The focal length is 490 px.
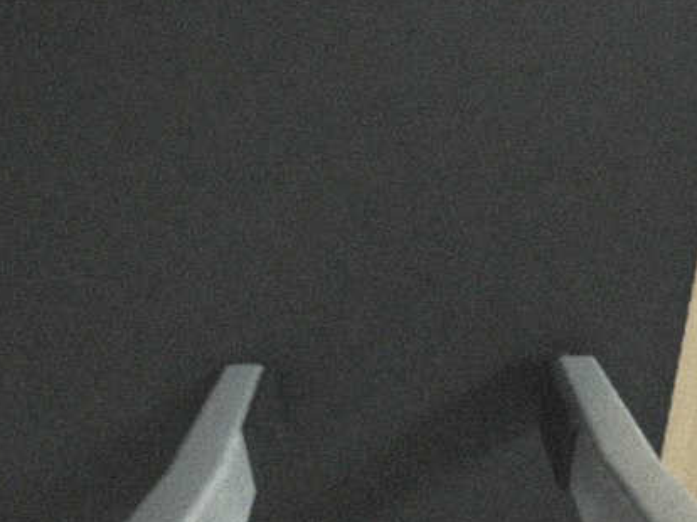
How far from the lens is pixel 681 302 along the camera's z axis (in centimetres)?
10.7

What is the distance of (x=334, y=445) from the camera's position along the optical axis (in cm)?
13.6

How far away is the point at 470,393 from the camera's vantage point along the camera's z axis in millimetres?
124

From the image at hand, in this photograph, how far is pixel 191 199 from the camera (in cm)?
10.1
